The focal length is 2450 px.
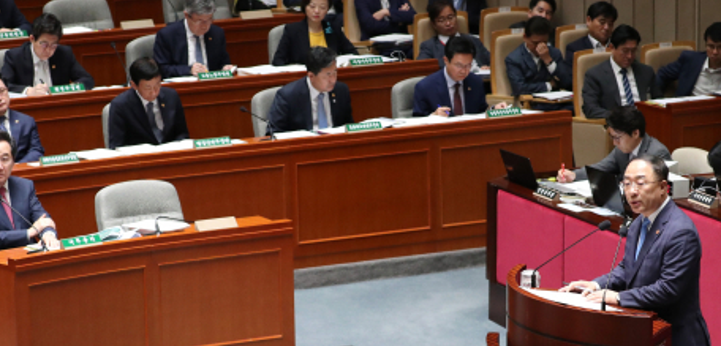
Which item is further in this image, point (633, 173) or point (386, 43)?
point (386, 43)

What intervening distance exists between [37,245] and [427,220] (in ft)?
13.8

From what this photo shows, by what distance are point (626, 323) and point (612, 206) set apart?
3.54 meters

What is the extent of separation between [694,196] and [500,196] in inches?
86.8

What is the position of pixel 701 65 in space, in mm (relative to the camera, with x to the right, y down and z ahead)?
(2159, -681, 15551)

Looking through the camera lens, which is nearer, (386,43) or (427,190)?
(427,190)

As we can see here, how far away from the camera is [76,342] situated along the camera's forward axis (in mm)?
9561

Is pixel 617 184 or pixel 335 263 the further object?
pixel 335 263

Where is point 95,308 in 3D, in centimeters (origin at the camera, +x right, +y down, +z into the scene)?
(-104, 54, 963)

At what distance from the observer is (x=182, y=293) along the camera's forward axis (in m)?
9.98

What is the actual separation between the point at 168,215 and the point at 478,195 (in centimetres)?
312

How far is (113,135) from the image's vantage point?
13.0 m

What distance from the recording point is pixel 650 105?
1463 cm

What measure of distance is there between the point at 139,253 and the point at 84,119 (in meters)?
4.55

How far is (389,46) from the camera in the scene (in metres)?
17.6

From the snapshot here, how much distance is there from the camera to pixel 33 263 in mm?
9303

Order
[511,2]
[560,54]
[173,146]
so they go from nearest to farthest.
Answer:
[173,146] < [560,54] < [511,2]

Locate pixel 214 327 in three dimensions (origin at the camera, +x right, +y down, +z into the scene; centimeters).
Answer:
(-60, 64, 1009)

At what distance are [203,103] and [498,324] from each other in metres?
3.81

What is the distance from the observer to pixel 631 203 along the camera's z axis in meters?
7.45

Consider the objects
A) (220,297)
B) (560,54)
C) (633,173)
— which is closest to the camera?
(633,173)

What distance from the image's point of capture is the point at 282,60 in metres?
15.9

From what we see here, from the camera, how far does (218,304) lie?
1010 centimetres
